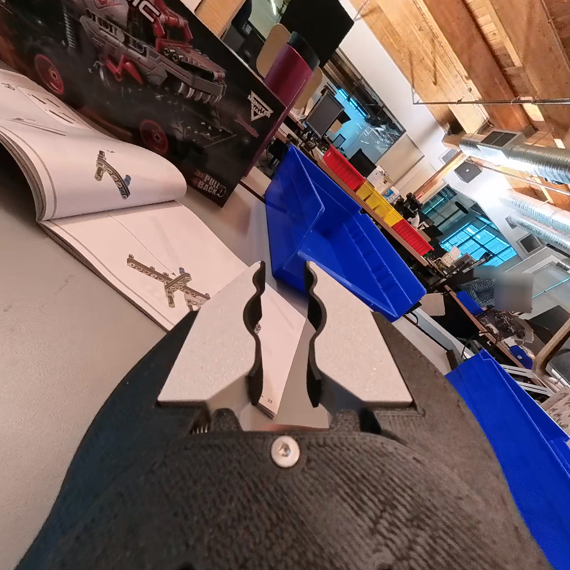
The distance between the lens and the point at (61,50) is 22 cm.
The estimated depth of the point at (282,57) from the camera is 37 cm.
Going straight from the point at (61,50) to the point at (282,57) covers 29 cm.
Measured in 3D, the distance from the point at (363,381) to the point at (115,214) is 21 cm.
